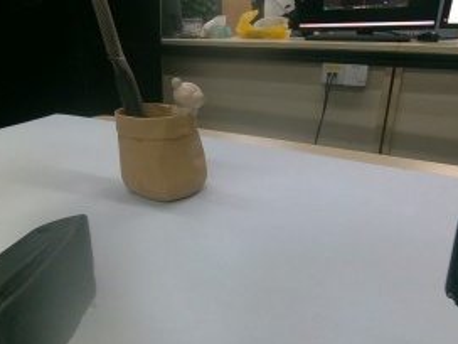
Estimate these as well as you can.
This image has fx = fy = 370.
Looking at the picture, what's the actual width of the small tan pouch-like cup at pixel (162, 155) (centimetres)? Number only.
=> 7
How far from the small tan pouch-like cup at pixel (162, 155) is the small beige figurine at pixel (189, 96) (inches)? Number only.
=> 2
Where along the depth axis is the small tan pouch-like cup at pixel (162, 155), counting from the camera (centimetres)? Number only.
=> 32
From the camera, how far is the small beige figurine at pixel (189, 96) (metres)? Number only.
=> 0.32
